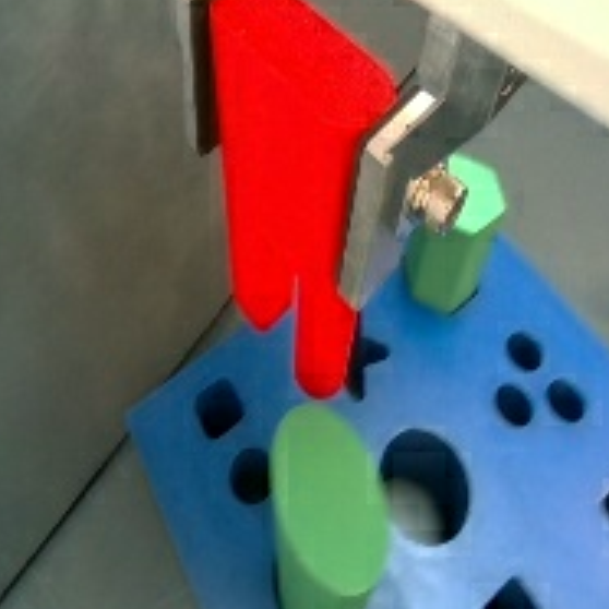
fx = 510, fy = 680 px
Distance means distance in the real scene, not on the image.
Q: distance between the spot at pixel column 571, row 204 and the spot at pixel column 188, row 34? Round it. Around 0.35 meters.
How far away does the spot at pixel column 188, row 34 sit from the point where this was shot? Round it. 0.13 meters or so.
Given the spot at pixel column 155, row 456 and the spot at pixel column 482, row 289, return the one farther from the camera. The farther one is the spot at pixel column 482, row 289.
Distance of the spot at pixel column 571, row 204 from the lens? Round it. Approximately 0.40 meters.
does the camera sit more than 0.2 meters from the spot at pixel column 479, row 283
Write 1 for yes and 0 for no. 1
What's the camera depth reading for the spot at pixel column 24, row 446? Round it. The depth is 0.27 meters.
